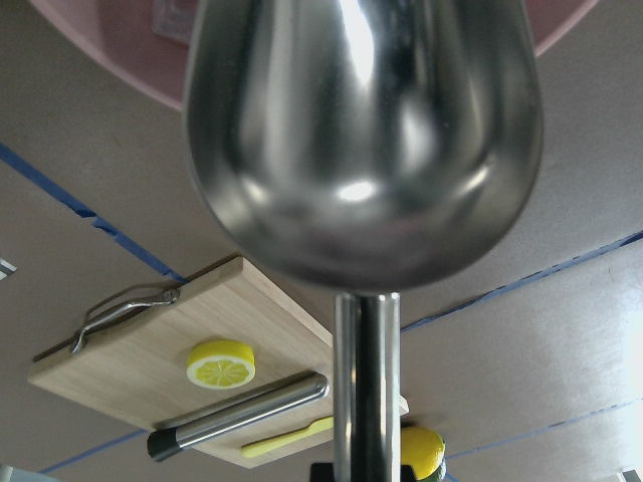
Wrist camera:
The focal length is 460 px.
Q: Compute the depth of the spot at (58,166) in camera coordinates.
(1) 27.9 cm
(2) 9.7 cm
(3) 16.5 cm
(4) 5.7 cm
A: 1
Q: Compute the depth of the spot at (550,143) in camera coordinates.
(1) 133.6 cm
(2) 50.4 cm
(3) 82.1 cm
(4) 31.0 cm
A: 4
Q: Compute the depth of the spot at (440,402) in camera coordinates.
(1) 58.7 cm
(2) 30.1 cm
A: 1
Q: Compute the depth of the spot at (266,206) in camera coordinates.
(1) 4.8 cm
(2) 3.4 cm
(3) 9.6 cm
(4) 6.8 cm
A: 3
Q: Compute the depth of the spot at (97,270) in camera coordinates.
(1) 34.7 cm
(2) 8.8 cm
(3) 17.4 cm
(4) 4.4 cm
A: 1
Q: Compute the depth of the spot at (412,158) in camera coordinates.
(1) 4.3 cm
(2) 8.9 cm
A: 2
